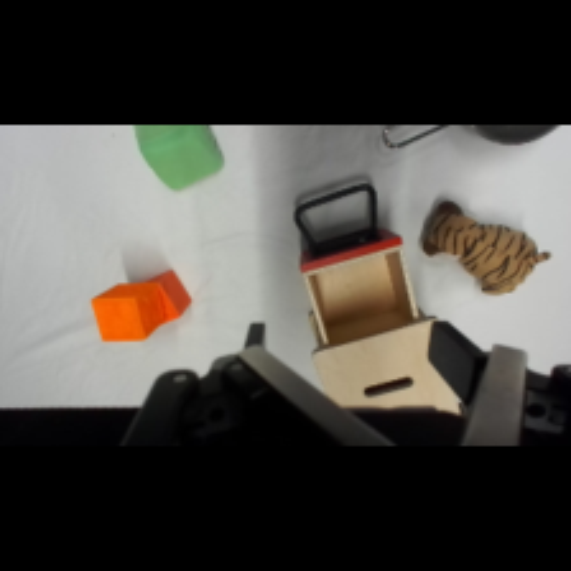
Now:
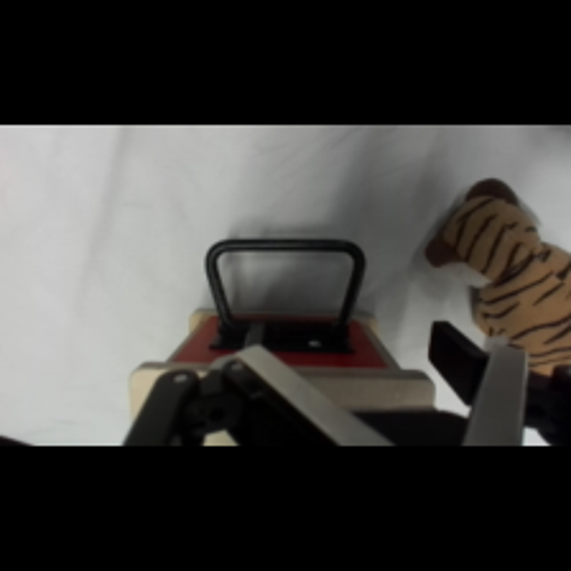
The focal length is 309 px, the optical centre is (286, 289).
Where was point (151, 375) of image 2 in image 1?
[321, 353]
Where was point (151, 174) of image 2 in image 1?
[267, 258]
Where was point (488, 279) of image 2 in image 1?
[458, 255]
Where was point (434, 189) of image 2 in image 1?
[418, 210]
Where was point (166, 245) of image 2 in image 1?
[285, 289]
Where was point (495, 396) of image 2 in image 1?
on the gripper
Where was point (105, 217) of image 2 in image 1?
[251, 286]
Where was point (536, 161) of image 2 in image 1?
[473, 173]
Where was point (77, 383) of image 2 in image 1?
hidden
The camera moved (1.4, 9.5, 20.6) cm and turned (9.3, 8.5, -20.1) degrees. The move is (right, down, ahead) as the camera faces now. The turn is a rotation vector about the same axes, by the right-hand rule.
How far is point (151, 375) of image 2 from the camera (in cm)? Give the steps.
In image 1: (321, 353)
Lens distortion: small
Corrected for the turn = (321, 353) rotated by (-9.3, -8.5, 20.1) degrees = (242, 407)
Parallax in x = 242 - 151 = 91 px
Pixels from centre = 242 - 286 = -44 px
Depth = (focal length * move right - pixels from centre * move ahead) / parallax = (309 * 1.4 - (-44) * 20.6) / 91 = (432.6 - (-906.4)) / 91 = 1339 / 91 = 14.7 cm
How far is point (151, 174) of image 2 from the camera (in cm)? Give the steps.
In image 1: (267, 258)
Lens distortion: small
Corrected for the turn = (267, 258) rotated by (-9.3, -8.5, 20.1) degrees = (225, 294)
Parallax in y = 294 - 174 = 120 px
Pixels from centre = 294 - 289 = 5 px
Depth = (focal length * move down - pixels from centre * move ahead) / parallax = (309 * 9.5 - 5 * 20.6) / 120 = (2935.5 - 103) / 120 = 2832.5 / 120 = 23.6 cm
